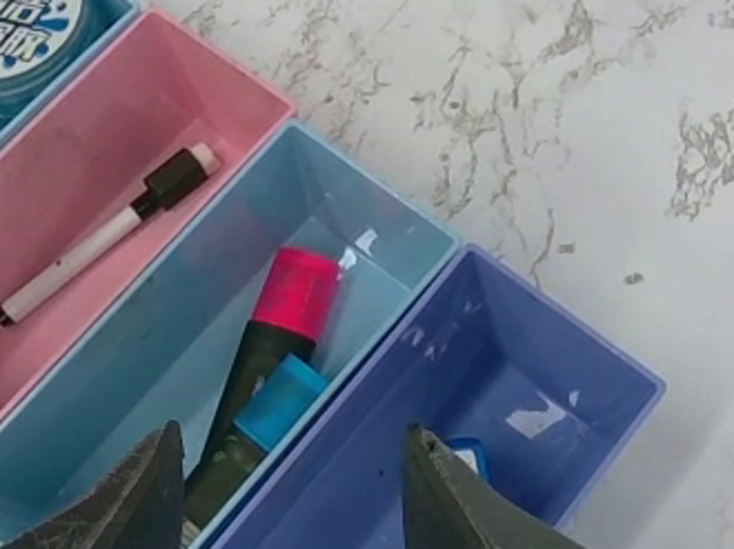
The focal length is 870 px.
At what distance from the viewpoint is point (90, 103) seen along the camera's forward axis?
0.32 meters

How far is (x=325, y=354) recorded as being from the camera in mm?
336

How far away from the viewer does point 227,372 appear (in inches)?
12.87

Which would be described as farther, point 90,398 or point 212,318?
point 212,318

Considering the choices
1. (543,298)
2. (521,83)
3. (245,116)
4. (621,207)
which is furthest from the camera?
(521,83)

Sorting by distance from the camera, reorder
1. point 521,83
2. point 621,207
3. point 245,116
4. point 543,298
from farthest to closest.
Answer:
point 521,83
point 621,207
point 245,116
point 543,298

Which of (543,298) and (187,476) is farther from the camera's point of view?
(187,476)

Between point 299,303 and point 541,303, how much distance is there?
9.8cm

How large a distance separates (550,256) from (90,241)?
0.611 ft

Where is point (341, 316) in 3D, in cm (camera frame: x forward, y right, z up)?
(34.1, -1.0, -1.7)

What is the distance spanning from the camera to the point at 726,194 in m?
0.36

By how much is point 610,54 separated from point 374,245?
143 mm

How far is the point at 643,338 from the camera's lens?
0.34m

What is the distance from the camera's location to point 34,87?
309 mm

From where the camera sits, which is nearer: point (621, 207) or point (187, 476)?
point (187, 476)

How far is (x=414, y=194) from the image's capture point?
368 millimetres

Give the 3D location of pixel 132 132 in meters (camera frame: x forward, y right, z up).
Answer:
(0.351, -0.095, 0.058)

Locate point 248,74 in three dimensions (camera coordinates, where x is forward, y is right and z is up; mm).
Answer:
(306, -42, 69)

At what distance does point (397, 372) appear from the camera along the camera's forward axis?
0.978 feet

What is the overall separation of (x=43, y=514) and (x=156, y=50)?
0.18 meters

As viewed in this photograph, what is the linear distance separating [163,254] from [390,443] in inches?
4.34

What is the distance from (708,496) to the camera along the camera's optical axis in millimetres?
316
